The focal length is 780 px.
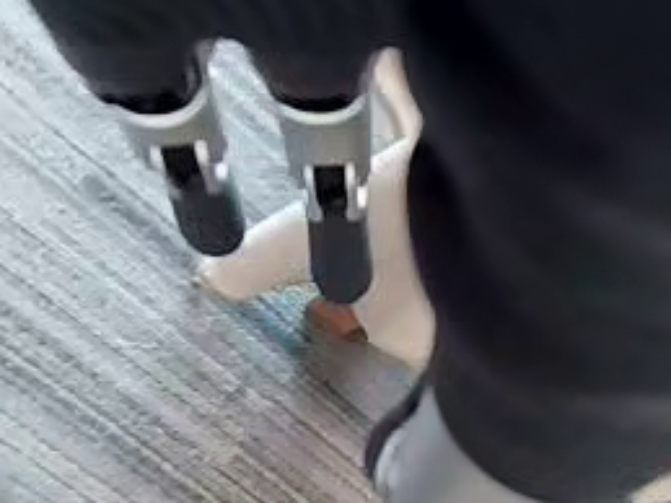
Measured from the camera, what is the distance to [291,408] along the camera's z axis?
597 mm

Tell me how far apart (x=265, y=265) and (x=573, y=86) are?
0.51m

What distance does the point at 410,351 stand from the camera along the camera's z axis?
0.54 metres

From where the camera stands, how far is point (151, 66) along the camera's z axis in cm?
12.4

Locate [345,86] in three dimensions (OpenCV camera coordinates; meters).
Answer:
(0.003, -0.035, 0.177)

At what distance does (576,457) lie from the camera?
0.249 ft

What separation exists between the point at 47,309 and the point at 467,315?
20.61 inches

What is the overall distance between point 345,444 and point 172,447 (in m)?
0.13

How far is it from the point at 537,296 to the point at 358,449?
1.852 ft

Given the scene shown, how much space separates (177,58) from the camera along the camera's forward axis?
0.13m

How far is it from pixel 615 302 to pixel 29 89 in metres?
0.59

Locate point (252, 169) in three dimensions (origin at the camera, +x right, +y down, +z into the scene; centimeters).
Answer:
(-6.3, -6.1, 64.3)

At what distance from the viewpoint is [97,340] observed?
21.97 inches

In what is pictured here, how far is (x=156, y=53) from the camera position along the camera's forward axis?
0.11m

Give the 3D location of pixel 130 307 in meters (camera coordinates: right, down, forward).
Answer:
(-0.142, 0.041, 0.573)

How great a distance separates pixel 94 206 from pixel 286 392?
0.620ft

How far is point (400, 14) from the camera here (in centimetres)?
6.5

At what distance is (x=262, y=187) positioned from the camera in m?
0.64
